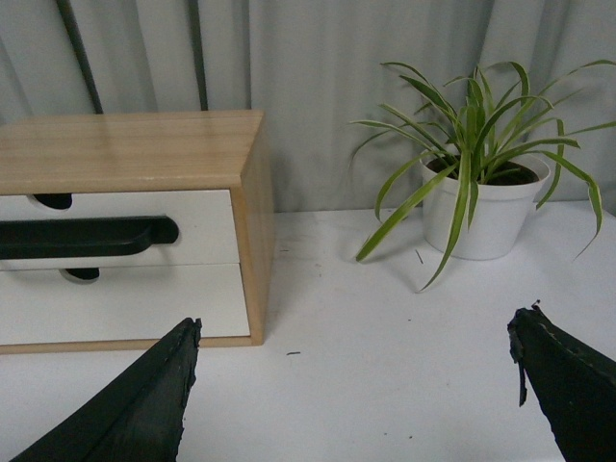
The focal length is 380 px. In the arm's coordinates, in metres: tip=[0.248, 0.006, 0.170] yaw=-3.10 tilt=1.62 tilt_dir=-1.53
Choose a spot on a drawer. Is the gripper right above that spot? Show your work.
Drawer: pixel (45, 308)
Spot straight below the gripper: below the picture
Error right in the picture ~ -0.289 m
Error up in the picture ~ 0.240 m
Picture right, in the arm's axes = (cos(yaw), sin(yaw)) = (cos(-3.10), sin(-3.10)) = (-0.999, -0.042)
Picture up, in the arm's axes = (-sin(yaw), cos(yaw)) = (0.042, -0.999)
Move = error right * picture right + error up * picture up = -0.289 * (-0.999, -0.042) + 0.240 * (0.042, -0.999) = (0.299, -0.228) m
Target = tip + move = (0.248, 0.006) + (0.299, -0.228) = (0.547, -0.222) m
Length of the move = sqrt(0.299**2 + (-0.228)**2) = 0.376 m
Lined up (within 0.02 m)? 0.376 >= 0.02, so no
